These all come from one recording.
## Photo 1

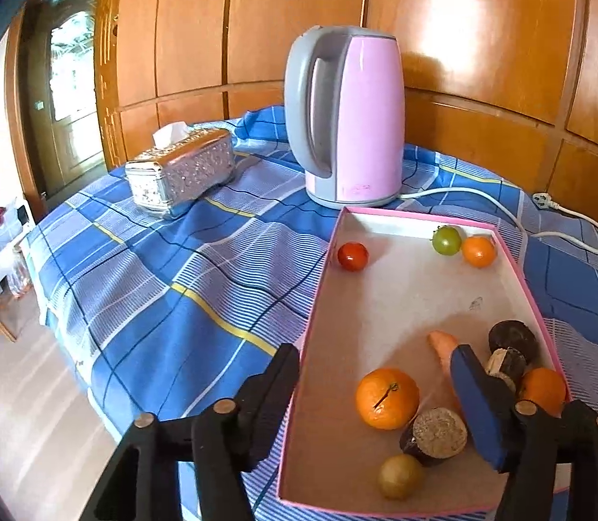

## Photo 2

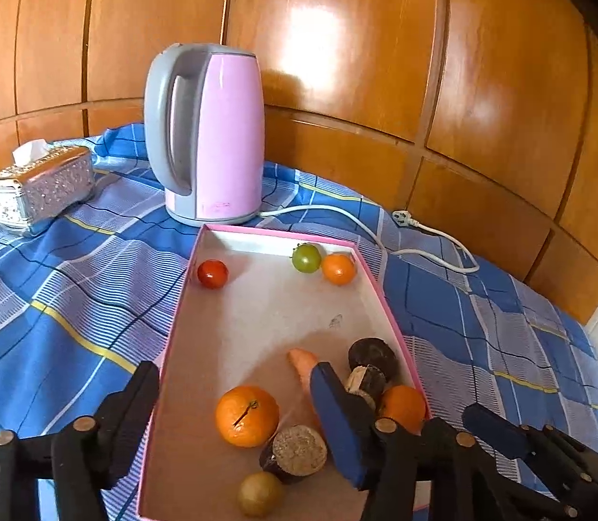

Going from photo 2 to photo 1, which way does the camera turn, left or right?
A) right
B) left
B
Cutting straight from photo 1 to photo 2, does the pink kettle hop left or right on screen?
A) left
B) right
A
